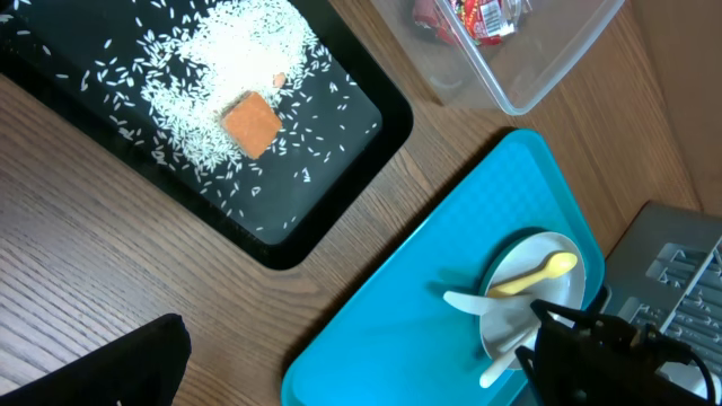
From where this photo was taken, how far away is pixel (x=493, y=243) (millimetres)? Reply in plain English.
Measured from the camera, pixel (x=493, y=243) is 443 millimetres away.

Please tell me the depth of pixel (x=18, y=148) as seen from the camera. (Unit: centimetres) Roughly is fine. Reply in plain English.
Relative to the camera, pixel (x=18, y=148) sits at a depth of 25 centimetres.

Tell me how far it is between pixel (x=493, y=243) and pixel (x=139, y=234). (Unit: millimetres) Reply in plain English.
The straight-line distance between pixel (x=493, y=243) and pixel (x=139, y=234) is 371 millimetres.

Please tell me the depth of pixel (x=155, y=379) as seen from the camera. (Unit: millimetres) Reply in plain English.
In this image, the depth of pixel (x=155, y=379) is roughly 81 millimetres.

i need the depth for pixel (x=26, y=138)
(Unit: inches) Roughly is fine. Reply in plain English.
Seen from the camera, pixel (x=26, y=138) lies at a depth of 10 inches.

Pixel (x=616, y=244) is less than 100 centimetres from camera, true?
yes

